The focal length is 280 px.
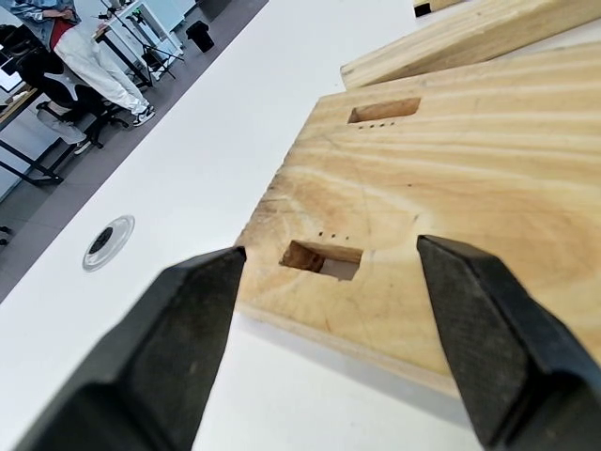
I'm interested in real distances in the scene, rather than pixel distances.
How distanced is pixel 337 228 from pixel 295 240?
21 millimetres

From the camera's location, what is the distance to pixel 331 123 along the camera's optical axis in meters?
0.174

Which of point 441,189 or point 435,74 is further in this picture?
point 435,74

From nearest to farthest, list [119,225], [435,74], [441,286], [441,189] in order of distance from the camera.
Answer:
[441,286] → [441,189] → [435,74] → [119,225]

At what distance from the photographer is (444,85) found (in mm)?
148

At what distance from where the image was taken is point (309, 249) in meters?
0.132

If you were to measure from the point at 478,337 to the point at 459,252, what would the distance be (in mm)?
21

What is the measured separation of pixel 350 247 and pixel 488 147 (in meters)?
0.068

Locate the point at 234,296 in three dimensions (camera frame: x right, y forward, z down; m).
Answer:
(-0.025, 0.088, 0.018)

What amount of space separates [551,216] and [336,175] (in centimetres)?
8.7

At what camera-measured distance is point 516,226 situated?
0.092 m

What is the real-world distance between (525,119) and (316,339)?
0.120 metres

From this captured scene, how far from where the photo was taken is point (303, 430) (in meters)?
0.109

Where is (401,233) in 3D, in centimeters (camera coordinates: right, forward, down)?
(3.4, 10.9, -0.3)

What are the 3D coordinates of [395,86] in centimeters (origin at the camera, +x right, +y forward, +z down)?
(4.7, 16.5, -8.9)

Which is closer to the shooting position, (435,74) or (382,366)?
(382,366)

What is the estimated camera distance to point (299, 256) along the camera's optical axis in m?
0.132

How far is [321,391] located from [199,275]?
7.3cm

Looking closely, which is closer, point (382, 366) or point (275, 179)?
point (382, 366)

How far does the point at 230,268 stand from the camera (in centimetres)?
8.8

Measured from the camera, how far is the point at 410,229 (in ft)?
0.354

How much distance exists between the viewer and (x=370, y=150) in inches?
5.63

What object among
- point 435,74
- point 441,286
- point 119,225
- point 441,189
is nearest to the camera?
point 441,286
